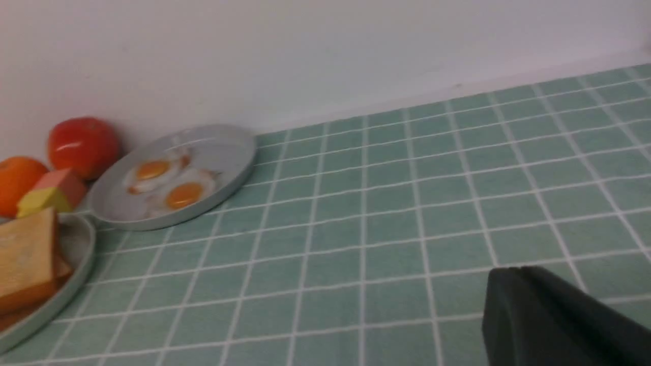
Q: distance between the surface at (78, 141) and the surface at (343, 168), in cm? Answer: Looks like 31.0 centimetres.
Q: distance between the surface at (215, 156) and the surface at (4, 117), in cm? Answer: Looks like 28.5 centimetres.
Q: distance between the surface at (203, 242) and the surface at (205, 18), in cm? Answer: Looks like 24.9 centimetres.
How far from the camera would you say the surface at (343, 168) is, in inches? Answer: The camera is 18.7 inches from the surface at (343, 168).
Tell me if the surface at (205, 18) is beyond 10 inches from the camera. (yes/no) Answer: Yes.
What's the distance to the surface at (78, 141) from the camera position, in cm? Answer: Close to 53.1 centimetres.
